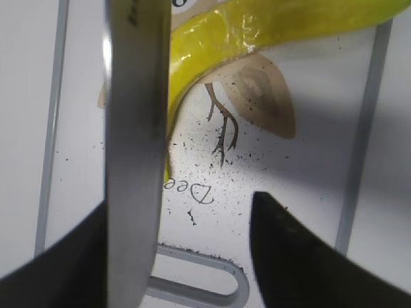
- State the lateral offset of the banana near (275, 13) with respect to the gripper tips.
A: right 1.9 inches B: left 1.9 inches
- A
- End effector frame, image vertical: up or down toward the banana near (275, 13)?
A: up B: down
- A
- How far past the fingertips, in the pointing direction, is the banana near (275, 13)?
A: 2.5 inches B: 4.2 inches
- B
